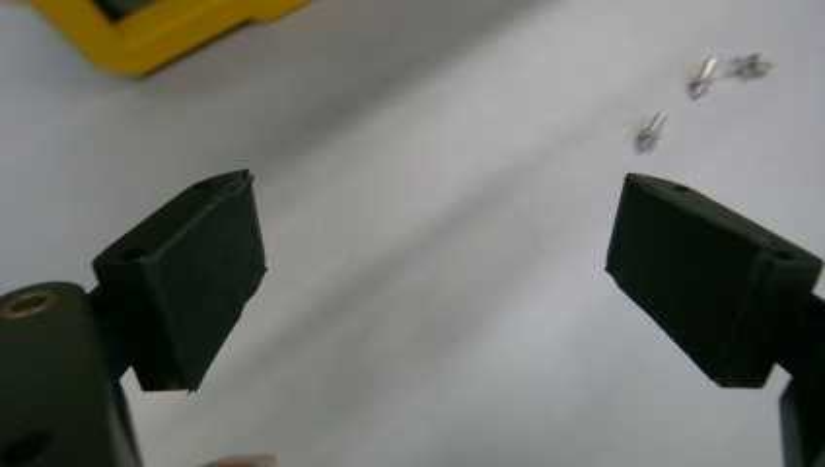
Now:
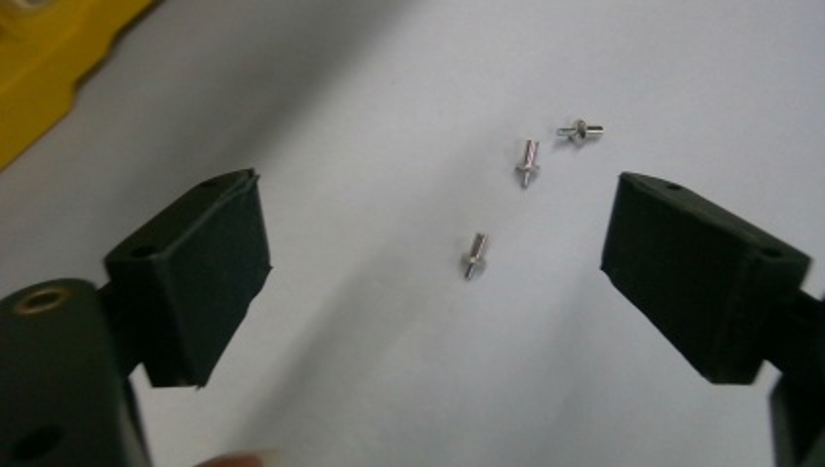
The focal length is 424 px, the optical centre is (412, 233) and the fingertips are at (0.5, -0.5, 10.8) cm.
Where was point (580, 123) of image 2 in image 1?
[754, 57]
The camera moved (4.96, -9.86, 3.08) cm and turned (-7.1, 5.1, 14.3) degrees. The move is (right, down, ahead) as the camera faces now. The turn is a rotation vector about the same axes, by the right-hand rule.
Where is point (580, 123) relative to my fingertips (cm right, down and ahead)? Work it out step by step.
Match in image 1: (754, 57)
Lens distortion: small
Without the rotation = (754, 57) rotated by (7.1, -5.1, -14.3) degrees = (658, -72)
Disparity in y = -72 - 123 = -195 px
Pixels from centre = -72 - 233 = -305 px
Depth = (focal length · move down - pixels from centre · move ahead) / disparity = (424 · (-9.86) - (-305) · 3.08) / (-195) = (-4180.64 - (-939.4)) / (-195) = -3241.24 / (-195) = 16.6 cm
Right of the camera = (x - centre x) · depth / focal length = (580 - 412) · 16.6 / 424 = 6.6 cm
Down from the camera = (y - centre y) · depth / focal length = (123 - 233) · 16.6 / 424 = -4.3 cm
Offset = (right, down, depth) - fingertips = (6.6, -4.3, 16.6) - (0.5, -0.5, 10.8) = (6.1, -3.8, 5.8) cm
Between the fingers? no
